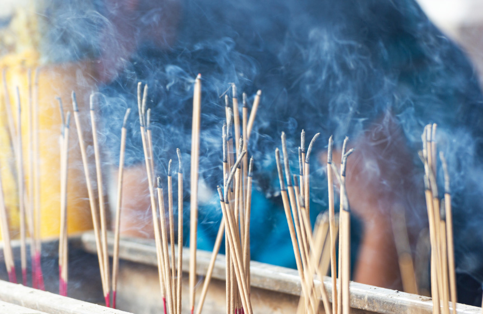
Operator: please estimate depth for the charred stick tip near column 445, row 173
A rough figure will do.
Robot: 396 mm.
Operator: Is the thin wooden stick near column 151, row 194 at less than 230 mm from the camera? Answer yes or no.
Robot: No.
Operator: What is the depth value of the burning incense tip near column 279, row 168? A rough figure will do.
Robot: 461 mm.
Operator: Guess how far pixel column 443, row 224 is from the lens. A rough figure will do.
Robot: 415 mm.
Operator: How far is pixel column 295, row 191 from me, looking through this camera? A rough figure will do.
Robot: 460 mm.
